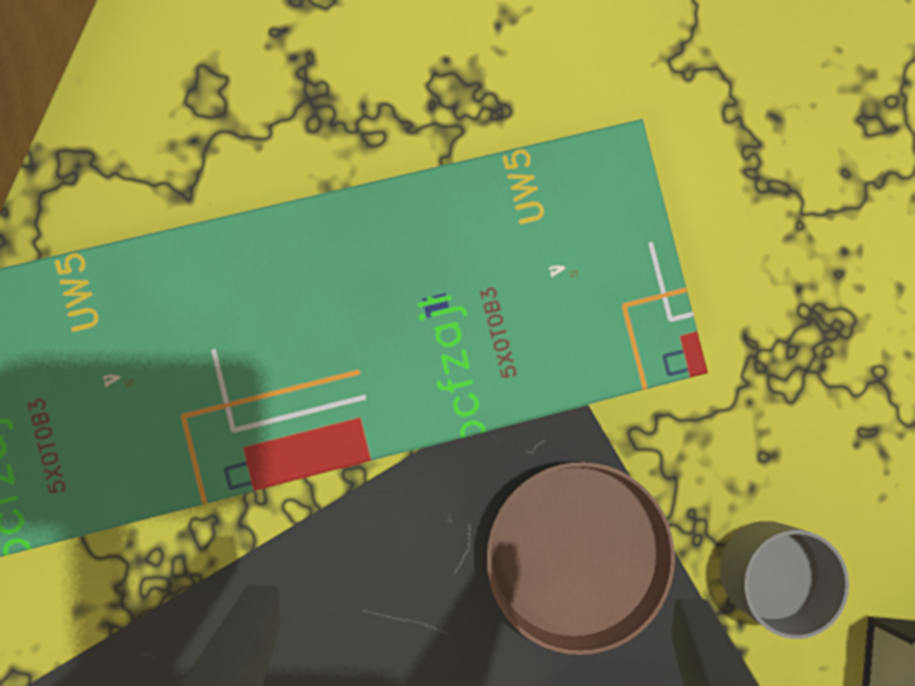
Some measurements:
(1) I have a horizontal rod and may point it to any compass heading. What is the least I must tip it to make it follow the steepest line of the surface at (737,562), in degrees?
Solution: around 88°
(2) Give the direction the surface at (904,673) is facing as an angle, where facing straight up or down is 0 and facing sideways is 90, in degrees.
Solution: around 90°
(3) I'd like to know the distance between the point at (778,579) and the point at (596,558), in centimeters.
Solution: around 5.6 centimeters
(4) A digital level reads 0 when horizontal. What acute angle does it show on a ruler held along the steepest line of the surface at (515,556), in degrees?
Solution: around 0°
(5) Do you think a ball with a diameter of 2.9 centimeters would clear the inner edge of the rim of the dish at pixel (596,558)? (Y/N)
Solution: Y
